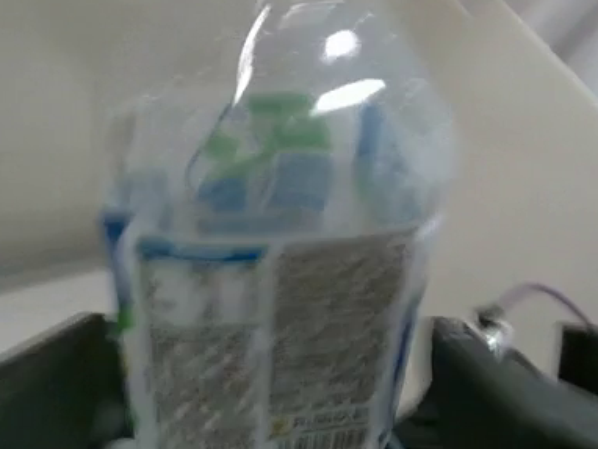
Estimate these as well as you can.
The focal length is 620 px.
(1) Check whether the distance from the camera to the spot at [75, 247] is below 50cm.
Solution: no
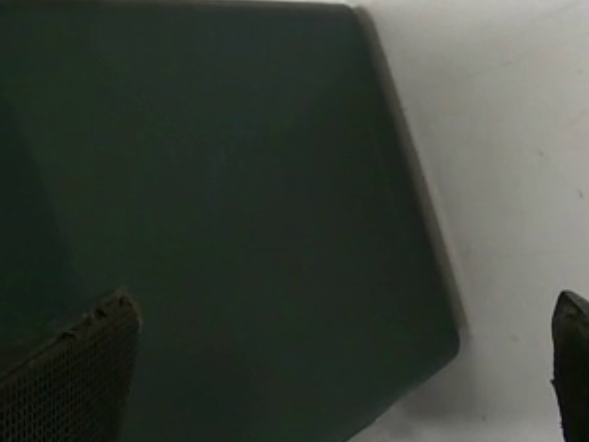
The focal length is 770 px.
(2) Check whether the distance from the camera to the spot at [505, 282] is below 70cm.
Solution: yes
